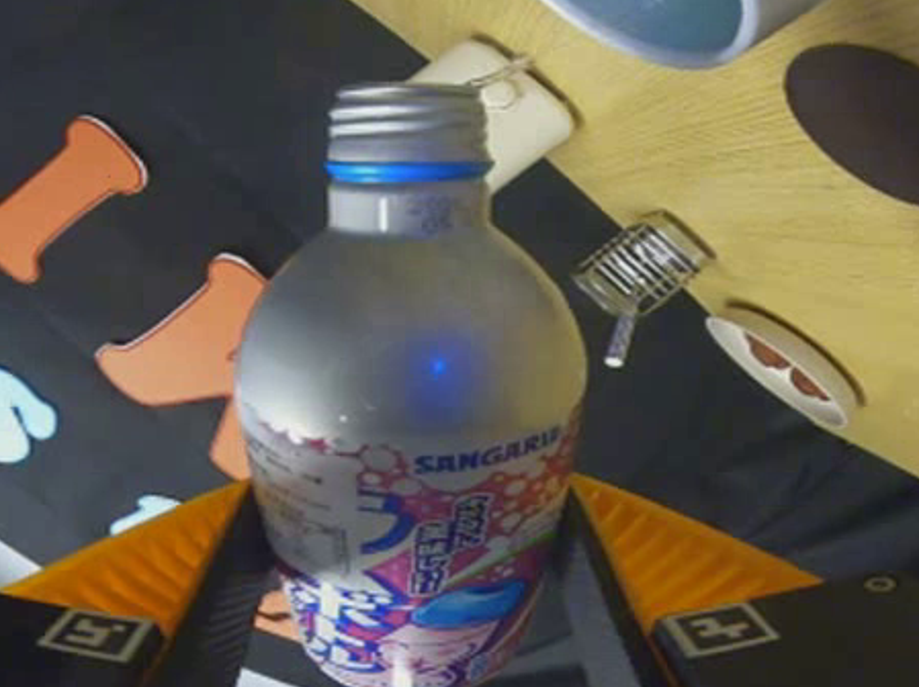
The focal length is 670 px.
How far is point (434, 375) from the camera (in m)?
0.100
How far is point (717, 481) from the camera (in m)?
0.985
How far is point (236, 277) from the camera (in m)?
0.892
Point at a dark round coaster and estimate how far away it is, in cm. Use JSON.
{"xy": [887, 117], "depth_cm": 20.2}
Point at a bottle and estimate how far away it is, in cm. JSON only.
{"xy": [414, 367], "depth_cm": 10.0}
